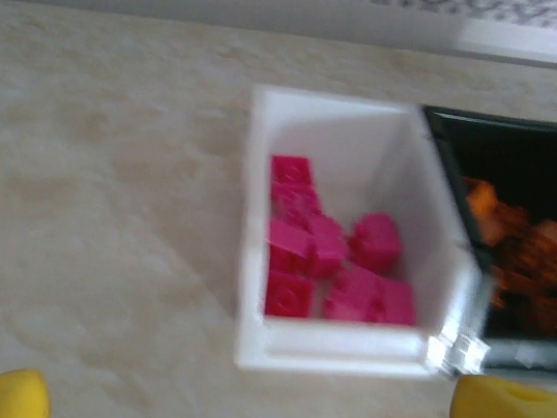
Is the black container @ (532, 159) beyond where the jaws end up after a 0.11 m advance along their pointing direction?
Yep.

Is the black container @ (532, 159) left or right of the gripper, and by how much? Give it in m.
Right by 0.220 m.

